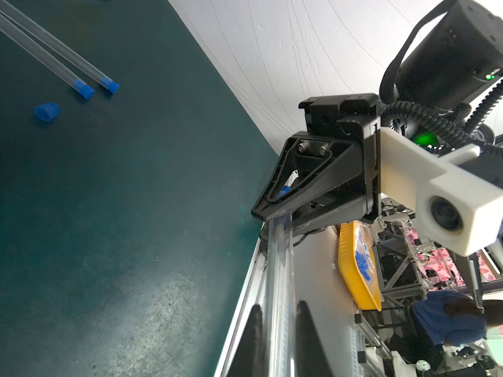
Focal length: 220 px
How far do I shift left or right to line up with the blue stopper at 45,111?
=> 26.5 centimeters left
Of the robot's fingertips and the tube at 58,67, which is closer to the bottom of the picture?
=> the robot's fingertips
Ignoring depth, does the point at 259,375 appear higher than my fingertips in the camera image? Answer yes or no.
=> no
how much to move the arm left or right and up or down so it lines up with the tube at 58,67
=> 28.8 centimeters left, then 9.3 centimeters up
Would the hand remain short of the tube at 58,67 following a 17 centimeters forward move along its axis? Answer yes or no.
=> yes
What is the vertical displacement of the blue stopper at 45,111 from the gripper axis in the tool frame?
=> 4.9 centimeters up
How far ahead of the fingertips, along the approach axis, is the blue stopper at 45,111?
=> 20.7 centimeters
